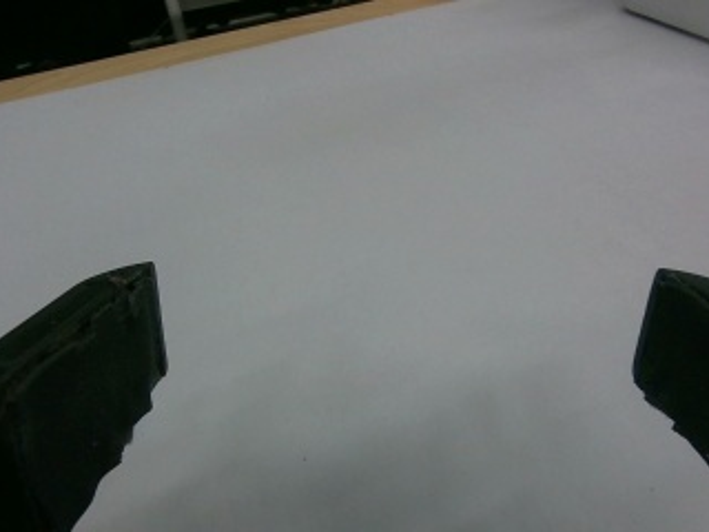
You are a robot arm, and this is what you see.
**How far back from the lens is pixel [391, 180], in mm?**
260 mm

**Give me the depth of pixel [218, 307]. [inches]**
8.0 in

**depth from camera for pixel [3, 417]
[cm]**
5.5 cm

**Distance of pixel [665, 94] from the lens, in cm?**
31.7 cm

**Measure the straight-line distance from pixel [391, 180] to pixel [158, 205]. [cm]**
12.4 cm

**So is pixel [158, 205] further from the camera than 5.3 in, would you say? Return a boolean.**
true

